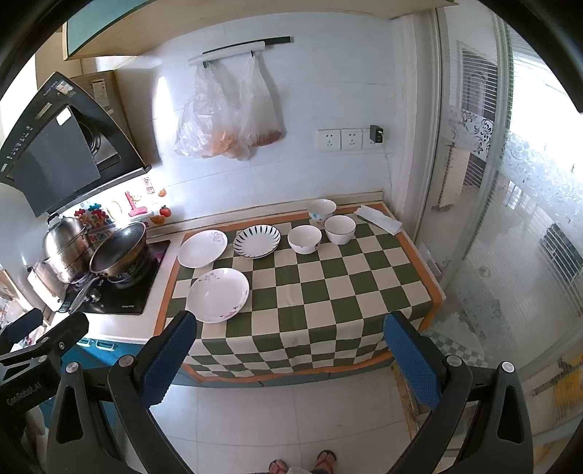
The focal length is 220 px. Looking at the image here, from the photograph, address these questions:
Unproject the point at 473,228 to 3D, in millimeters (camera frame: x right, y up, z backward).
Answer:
(579, 57, -536)

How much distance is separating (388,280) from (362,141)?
1.800 feet

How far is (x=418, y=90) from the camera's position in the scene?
53.4 cm

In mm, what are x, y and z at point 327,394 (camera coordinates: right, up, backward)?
(213, -830, -1062)

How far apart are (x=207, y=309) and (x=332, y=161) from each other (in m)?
0.721

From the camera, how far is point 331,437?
0.864 m

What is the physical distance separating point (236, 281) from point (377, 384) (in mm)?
1014

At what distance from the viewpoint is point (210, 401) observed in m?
1.064

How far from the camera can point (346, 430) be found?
885mm

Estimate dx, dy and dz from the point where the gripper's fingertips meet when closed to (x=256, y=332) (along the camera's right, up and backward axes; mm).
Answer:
(-93, -200, -458)

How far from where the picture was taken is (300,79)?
633 millimetres

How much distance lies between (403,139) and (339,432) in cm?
142.6

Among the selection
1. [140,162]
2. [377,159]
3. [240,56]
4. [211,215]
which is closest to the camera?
[240,56]

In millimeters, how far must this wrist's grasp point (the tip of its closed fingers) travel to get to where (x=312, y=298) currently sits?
539

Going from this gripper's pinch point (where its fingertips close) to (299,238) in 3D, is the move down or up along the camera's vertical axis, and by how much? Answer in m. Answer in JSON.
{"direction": "up", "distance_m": 0.066}

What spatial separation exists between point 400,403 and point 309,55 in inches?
66.00

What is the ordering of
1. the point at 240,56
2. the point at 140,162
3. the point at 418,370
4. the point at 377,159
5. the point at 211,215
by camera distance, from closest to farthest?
the point at 418,370
the point at 240,56
the point at 140,162
the point at 377,159
the point at 211,215

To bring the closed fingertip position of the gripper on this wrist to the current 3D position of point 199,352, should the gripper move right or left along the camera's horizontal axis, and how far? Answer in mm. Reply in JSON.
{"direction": "left", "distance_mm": 281}

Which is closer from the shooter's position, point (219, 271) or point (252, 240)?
point (219, 271)

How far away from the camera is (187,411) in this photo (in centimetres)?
101.1

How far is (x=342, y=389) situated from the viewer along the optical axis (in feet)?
3.510

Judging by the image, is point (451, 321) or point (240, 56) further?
point (451, 321)

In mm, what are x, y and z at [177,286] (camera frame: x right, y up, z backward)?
(-410, -144, -748)

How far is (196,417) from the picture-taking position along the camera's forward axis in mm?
981

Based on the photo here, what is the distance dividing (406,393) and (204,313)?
1120 millimetres

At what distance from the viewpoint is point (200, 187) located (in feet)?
2.931

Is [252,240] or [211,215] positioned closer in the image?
[252,240]
